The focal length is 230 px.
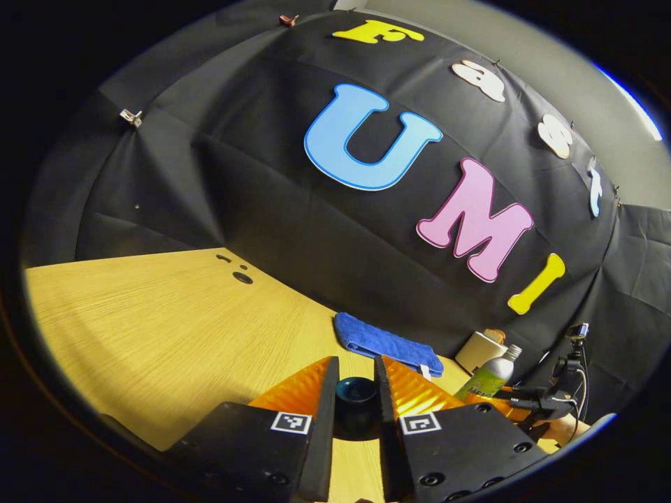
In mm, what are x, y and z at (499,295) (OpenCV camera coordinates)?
(563, 175, 621)

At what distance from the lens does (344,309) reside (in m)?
0.664

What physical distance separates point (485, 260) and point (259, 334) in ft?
2.198

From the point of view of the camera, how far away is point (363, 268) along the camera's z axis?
2.087 feet

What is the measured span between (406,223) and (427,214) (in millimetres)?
71

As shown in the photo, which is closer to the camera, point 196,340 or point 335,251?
point 196,340

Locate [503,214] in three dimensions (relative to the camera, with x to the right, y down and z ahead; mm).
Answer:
(541, -143, 580)

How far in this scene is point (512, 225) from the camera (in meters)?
0.582

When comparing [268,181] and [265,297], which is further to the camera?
[268,181]

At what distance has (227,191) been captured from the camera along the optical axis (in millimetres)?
579

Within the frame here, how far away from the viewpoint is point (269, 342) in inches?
12.73

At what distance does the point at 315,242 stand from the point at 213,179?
14.72 inches

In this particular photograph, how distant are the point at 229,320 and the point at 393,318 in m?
0.498

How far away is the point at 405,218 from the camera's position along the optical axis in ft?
1.974

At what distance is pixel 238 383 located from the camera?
195 millimetres

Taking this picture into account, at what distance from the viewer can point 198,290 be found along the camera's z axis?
0.347m

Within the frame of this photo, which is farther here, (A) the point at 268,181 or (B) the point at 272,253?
(B) the point at 272,253
